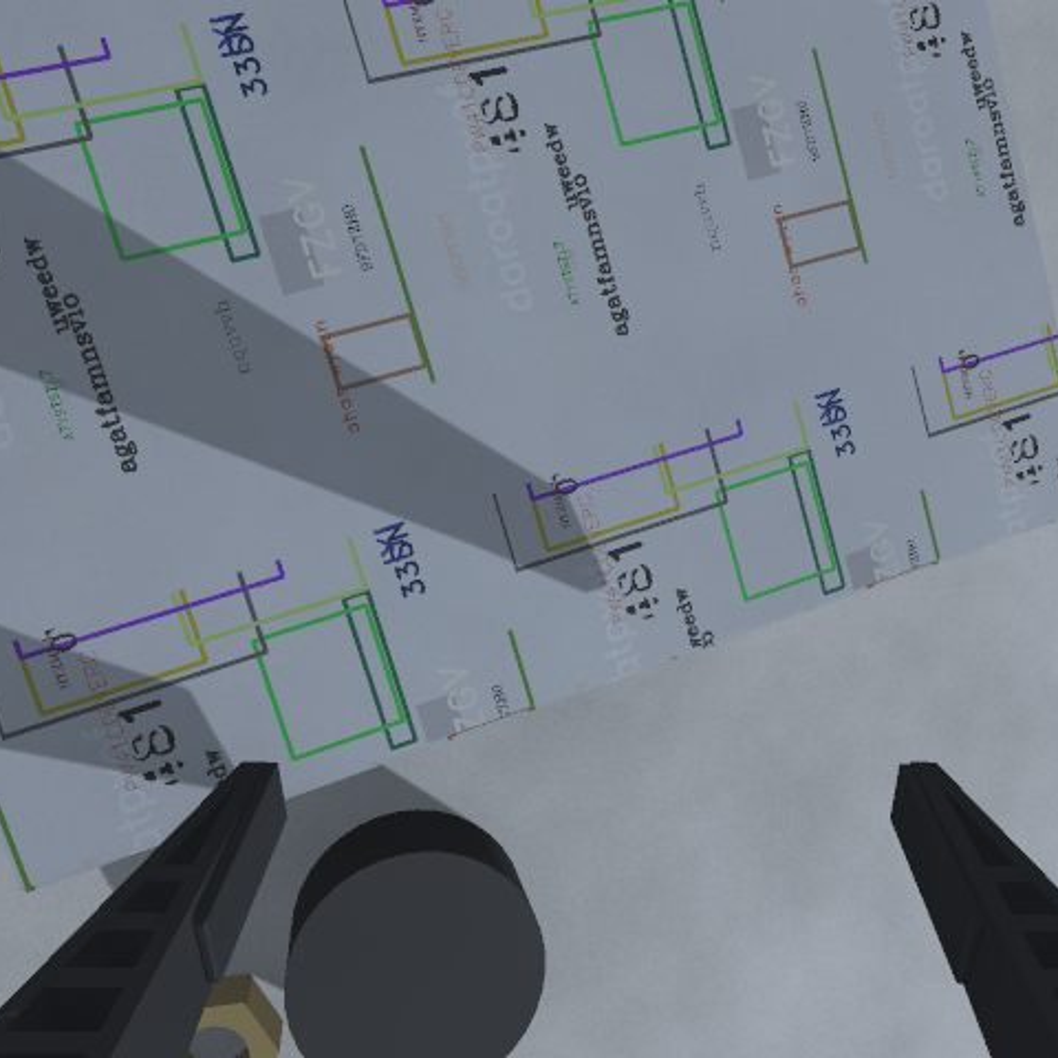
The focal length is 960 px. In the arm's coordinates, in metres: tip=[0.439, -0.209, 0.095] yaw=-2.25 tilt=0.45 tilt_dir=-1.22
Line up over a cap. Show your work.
Cap: at (413, 944)
Where the gripper would land: (523, 704)
Error right in the picture: about -0.023 m
Error up in the picture: about -0.034 m
Picture right, in the arm's axes = (cos(yaw), sin(yaw)) = (cos(-2.25), sin(-2.25)) = (-0.628, -0.778)
Picture up, in the arm's axes = (-sin(yaw), cos(yaw)) = (0.778, -0.628)
Move = error right * picture right + error up * picture up = -0.023 * (-0.628, -0.778) + (-0.034) * (0.778, -0.628) = (-0.012, 0.039) m
Goal = tip + move = (0.439, -0.209) + (-0.012, 0.039) = (0.427, -0.170) m
Distance to move = sqrt((-0.012)^2 + 0.039^2) = 0.041 m
Lined up before the move (within 0.02 m)? 0.041 >= 0.02, so no
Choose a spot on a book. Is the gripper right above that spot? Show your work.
Book: at (426, 364)
Where the gripper would land: (523, 704)
Error right in the picture: about -0.021 m
Error up in the picture: about 0.061 m
Picture right, in the arm's axes = (cos(yaw), sin(yaw)) = (cos(-2.25), sin(-2.25)) = (-0.628, -0.778)
Picture up, in the arm's axes = (-sin(yaw), cos(yaw)) = (0.778, -0.628)
Move = error right * picture right + error up * picture up = -0.021 * (-0.628, -0.778) + 0.061 * (0.778, -0.628) = (0.061, -0.022) m
Goal = tip + move = (0.439, -0.209) + (0.061, -0.022) = (0.500, -0.231) m
Distance to move = sqrt(0.061^2 + (-0.022)^2) = 0.065 m
Lined up (within 0.02 m)? 0.065 >= 0.02, so no
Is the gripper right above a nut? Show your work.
Nut: at (243, 1015)
Where the gripper would land: (523, 704)
Error right in the picture: about -0.051 m
Error up in the picture: about -0.049 m
Picture right, in the arm's axes = (cos(yaw), sin(yaw)) = (cos(-2.25), sin(-2.25)) = (-0.628, -0.778)
Picture up, in the arm's axes = (-sin(yaw), cos(yaw)) = (0.778, -0.628)
Move = error right * picture right + error up * picture up = -0.051 * (-0.628, -0.778) + (-0.049) * (0.778, -0.628) = (-0.006, 0.070) m
Goal = tip + move = (0.439, -0.209) + (-0.006, 0.070) = (0.433, -0.139) m
Distance to move = sqrt((-0.006)^2 + 0.070^2) = 0.070 m
Lined up (within 0.02 m)? 0.070 >= 0.02, so no
